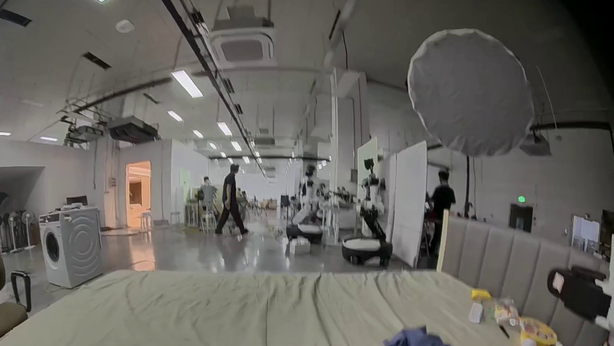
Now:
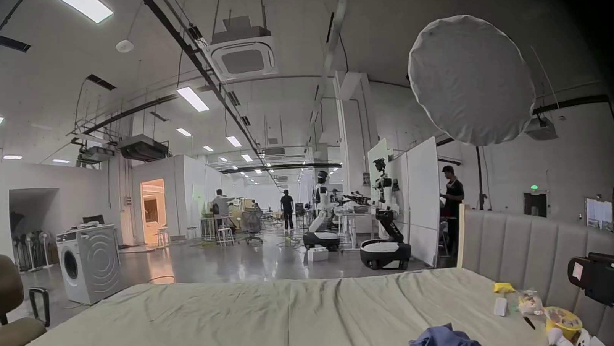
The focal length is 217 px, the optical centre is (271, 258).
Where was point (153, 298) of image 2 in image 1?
[134, 285]
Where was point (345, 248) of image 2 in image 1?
[328, 242]
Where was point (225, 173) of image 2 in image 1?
[213, 159]
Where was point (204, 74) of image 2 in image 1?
[201, 60]
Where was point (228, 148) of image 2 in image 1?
[218, 135]
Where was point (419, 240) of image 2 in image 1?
[401, 240]
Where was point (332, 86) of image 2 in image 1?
[329, 83]
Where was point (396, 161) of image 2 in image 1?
[385, 161]
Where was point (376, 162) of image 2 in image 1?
[366, 161]
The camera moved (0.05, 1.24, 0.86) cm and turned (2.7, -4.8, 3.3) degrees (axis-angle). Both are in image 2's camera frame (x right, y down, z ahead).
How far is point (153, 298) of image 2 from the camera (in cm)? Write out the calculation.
Match in image 1: (134, 285)
Lens distortion: too large to triangulate
Depth by eye ≈ 90.9 cm
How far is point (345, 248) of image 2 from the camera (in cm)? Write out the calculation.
Match in image 1: (328, 242)
Lens distortion: small
With the camera's turn undone = (328, 242) rotated by (-2.7, 4.8, -3.3) degrees = (347, 248)
Shift in x = 347 - 345 = 2 px, too small to triangulate
Depth by eye ≈ 420.6 cm
